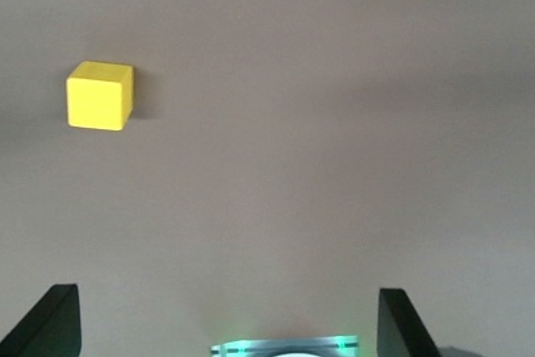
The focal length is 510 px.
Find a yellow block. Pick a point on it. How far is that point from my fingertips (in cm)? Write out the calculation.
Where the fingertips would meet: pixel (234, 300), depth ≈ 16.4 cm
Yellow block: pixel (99, 95), depth ≈ 46.6 cm
Forward = object depth - fingertip depth = 46.6 - 16.4 = 30.2 cm
Right of the fingertips ≈ -14.4 cm
Down from the fingertips ≈ -7.8 cm
Total distance = √(forward² + right² + down²) = √(30.2² + (-14.4)² + (-7.8)²) = 34.4 cm
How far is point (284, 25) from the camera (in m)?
0.495
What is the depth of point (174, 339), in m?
0.668
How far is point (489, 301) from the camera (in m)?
0.653
